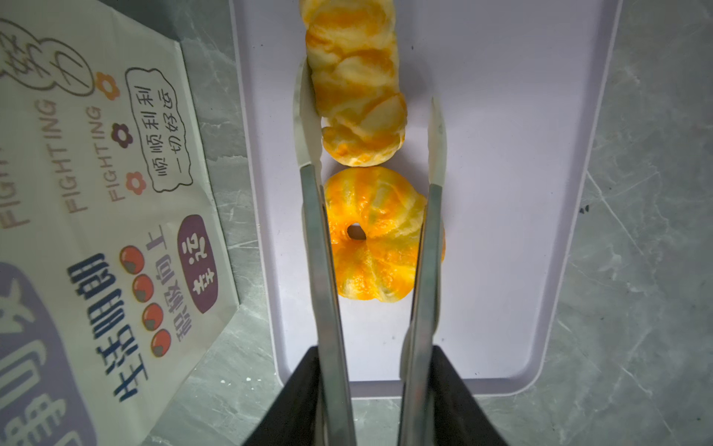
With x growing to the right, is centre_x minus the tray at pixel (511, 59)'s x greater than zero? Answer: No
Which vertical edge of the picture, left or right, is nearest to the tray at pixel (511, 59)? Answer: Right
